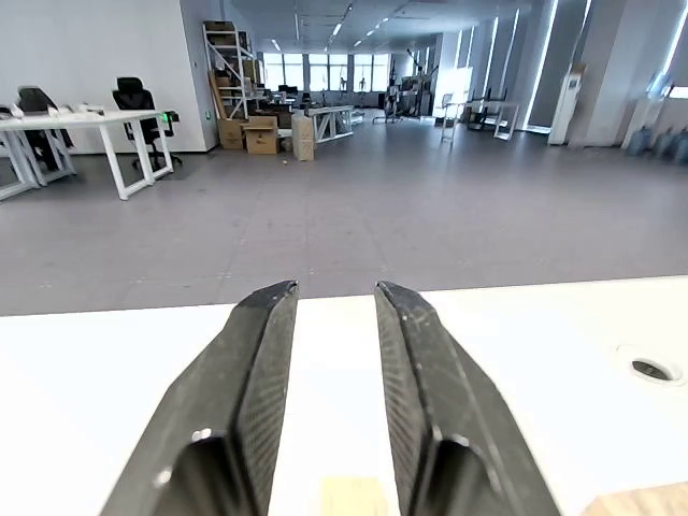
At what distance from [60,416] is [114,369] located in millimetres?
50

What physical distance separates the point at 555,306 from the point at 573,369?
10.1 centimetres

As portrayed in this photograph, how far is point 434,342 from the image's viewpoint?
0.065 meters

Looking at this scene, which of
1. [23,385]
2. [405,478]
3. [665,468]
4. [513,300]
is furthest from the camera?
[513,300]

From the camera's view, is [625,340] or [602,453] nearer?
[602,453]

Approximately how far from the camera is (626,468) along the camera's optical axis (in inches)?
8.41

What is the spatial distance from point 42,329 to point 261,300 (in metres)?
0.392

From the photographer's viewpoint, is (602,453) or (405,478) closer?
(405,478)

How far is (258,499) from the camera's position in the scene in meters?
0.060

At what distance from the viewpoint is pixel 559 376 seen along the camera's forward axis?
0.285 m

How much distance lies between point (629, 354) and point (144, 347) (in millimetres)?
461

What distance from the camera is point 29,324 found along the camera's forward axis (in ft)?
1.120

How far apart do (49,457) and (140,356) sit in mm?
97

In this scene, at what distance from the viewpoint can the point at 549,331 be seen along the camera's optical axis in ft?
1.102

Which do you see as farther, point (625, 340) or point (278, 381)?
point (625, 340)

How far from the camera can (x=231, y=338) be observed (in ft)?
0.214

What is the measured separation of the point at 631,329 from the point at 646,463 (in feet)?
0.566

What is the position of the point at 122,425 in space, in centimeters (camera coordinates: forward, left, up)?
(24.4, 16.5, -11.3)

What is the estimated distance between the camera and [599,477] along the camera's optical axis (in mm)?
209

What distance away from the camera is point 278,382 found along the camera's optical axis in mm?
71

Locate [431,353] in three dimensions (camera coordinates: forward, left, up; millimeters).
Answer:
(62, -17, -15)

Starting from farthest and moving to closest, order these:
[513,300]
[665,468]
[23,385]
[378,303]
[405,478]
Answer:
[513,300]
[23,385]
[665,468]
[378,303]
[405,478]

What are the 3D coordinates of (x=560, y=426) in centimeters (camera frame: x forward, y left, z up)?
(24.3, -16.2, -11.3)
